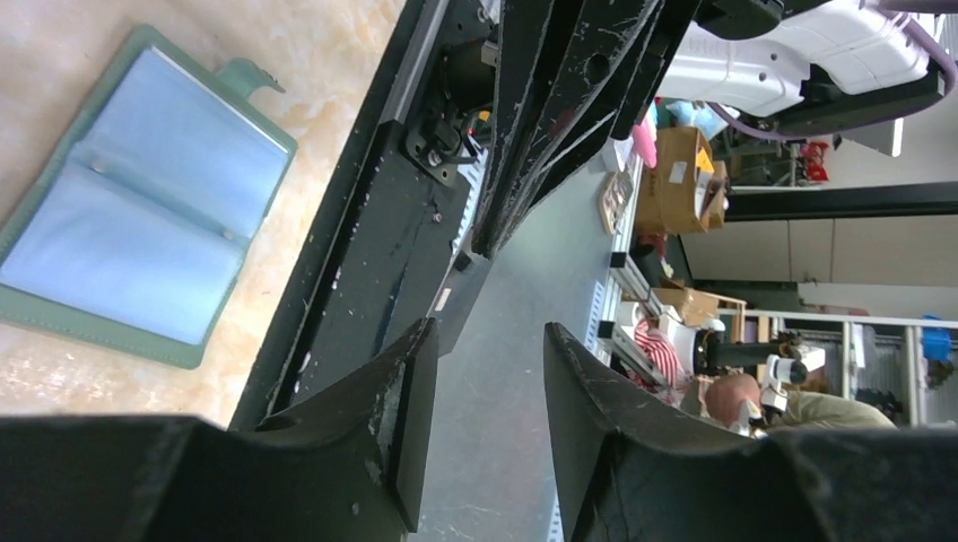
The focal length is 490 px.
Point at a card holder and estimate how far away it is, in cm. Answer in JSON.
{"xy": [111, 256], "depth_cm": 23.8}
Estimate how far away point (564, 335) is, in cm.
12.8
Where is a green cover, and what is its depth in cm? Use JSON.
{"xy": [28, 309], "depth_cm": 21.6}
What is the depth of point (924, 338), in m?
3.10
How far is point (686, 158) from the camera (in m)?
2.98
